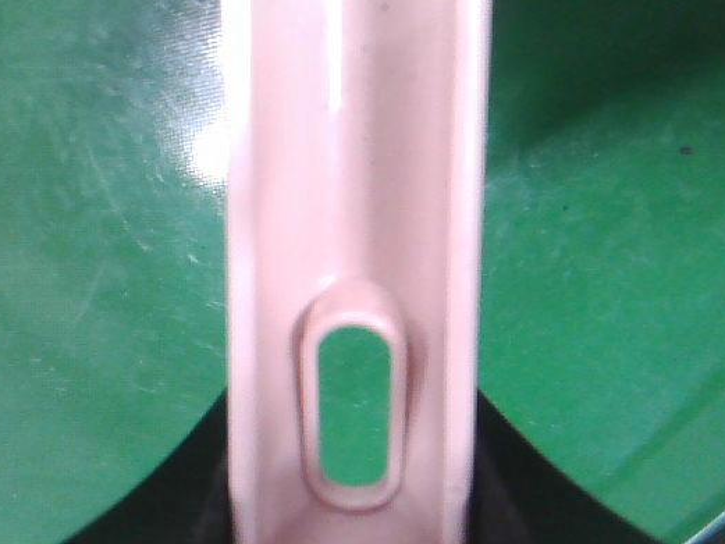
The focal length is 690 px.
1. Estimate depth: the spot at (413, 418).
10.0 centimetres
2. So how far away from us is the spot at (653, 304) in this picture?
19.7 centimetres
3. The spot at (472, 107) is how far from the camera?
9.8 centimetres
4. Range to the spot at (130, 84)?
17.6 centimetres
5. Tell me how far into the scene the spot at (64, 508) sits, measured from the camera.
27.5 centimetres
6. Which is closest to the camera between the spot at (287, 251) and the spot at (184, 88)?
The spot at (287, 251)
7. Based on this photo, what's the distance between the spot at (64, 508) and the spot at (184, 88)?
18.7 centimetres
